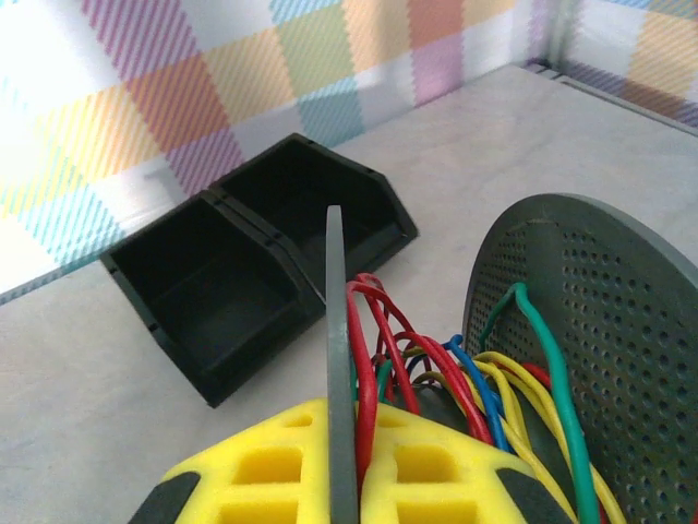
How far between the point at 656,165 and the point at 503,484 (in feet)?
1.730

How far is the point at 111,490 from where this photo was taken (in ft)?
1.069

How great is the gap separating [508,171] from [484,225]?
95 mm

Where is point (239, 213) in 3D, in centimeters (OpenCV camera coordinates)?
(-9.6, -4.7, 40.0)

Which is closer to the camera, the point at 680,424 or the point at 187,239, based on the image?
the point at 680,424

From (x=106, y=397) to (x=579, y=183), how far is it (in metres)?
0.520

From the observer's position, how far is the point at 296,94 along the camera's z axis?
0.536 m

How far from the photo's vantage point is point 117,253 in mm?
395

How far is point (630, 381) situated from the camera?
0.100 meters

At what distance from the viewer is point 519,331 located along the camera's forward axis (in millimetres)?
147

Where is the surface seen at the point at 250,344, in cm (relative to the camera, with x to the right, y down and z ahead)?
(-7.4, 6.5, 34.3)

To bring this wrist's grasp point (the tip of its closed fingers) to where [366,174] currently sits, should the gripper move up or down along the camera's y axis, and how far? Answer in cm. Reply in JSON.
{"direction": "up", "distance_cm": 12.0}

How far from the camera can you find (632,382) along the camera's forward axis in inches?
3.90

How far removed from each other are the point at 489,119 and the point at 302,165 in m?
0.268

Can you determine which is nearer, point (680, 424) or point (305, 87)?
point (680, 424)

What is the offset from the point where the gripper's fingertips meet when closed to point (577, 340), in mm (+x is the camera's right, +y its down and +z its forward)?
(65, -14, 26)

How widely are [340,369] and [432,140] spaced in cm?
54.1

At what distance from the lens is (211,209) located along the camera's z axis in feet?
1.382

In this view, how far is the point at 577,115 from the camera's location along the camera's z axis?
0.544 metres

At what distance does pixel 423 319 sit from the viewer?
38.1 cm

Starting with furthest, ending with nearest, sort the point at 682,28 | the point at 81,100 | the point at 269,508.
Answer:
the point at 682,28
the point at 81,100
the point at 269,508

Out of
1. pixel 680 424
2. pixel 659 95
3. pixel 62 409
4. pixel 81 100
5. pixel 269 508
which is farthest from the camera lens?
pixel 659 95

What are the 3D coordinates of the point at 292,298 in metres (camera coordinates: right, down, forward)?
(-0.043, 0.030, 0.369)

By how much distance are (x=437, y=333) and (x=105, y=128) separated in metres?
0.407

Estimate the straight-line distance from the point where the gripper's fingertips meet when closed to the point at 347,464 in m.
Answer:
0.034

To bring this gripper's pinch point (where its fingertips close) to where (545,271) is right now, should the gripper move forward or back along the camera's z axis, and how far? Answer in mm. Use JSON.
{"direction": "forward", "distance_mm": 36}

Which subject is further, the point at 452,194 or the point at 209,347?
the point at 452,194
